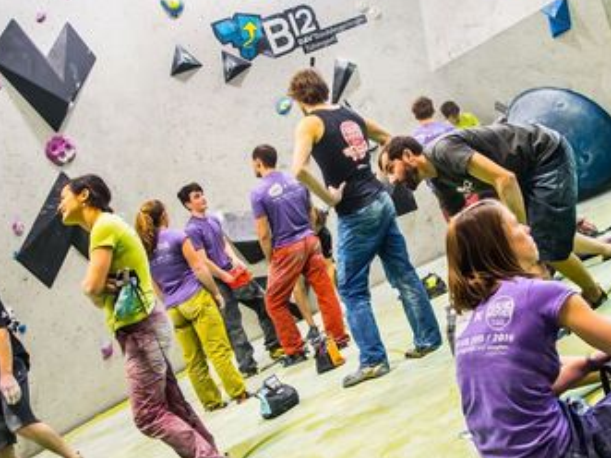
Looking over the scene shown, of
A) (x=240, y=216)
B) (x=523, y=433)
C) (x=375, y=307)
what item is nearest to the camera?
(x=523, y=433)

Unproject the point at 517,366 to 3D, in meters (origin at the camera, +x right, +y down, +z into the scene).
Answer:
(0.61, 0.40, 2.17)

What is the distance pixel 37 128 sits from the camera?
7.93 metres

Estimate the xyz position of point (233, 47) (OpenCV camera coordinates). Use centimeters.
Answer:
(-80, -209, 909)

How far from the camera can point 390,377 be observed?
14.4 ft

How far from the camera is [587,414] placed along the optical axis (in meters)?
2.29

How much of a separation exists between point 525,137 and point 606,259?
1551mm

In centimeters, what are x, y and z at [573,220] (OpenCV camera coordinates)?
(131, -4, 364)

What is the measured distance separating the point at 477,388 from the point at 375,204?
7.64 ft

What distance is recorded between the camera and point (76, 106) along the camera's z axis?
8233 mm

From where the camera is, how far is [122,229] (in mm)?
3756

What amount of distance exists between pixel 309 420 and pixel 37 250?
169 inches

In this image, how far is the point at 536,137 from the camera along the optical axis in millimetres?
3704

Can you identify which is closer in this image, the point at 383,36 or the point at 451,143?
the point at 451,143

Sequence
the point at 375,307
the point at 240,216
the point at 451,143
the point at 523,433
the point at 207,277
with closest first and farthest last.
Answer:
the point at 523,433 → the point at 451,143 → the point at 207,277 → the point at 375,307 → the point at 240,216

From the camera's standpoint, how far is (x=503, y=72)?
865cm

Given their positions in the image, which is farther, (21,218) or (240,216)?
(240,216)

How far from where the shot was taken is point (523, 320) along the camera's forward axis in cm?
217

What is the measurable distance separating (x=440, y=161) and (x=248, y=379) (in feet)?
11.9

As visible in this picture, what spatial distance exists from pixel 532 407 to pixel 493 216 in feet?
1.89

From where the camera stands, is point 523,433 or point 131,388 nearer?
point 523,433

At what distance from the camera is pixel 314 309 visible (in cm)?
899

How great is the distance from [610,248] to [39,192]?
5.44 meters
